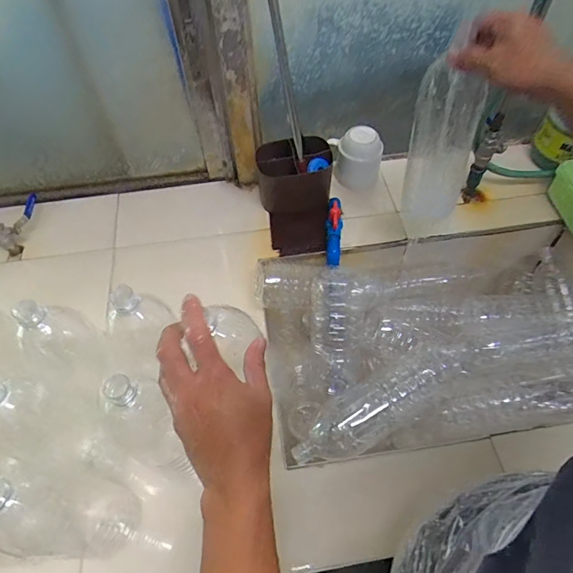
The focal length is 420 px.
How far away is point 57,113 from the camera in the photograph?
33.41 inches

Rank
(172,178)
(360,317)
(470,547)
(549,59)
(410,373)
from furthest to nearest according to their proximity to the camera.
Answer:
(172,178)
(360,317)
(410,373)
(549,59)
(470,547)

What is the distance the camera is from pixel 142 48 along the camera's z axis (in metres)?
0.75

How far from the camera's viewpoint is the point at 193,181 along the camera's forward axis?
3.297 feet

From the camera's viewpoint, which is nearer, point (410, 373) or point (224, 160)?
point (410, 373)

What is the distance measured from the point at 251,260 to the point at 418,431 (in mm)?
462

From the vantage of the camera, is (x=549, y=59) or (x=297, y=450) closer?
(x=549, y=59)

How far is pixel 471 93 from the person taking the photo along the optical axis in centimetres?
55.5

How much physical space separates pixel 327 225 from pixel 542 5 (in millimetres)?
482

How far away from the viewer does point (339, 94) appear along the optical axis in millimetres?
900

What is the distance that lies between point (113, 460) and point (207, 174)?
649 millimetres

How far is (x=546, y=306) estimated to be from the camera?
2.608 ft

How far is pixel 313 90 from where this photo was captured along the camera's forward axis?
87.5 cm

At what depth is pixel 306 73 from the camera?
2.759 feet

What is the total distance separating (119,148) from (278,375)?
0.60 m

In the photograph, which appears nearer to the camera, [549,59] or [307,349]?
[549,59]

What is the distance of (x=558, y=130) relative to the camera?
1044 millimetres

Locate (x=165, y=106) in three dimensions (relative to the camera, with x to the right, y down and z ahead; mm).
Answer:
(-246, -366, 844)

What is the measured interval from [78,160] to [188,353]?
0.77 m

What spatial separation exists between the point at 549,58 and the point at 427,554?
0.54 m

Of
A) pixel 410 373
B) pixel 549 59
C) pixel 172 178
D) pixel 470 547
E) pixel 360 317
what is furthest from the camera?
pixel 172 178

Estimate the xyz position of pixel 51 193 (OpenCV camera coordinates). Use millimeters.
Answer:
(-544, -216, 963)

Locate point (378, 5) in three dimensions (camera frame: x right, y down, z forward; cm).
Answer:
(16.4, -50.5, 74.7)
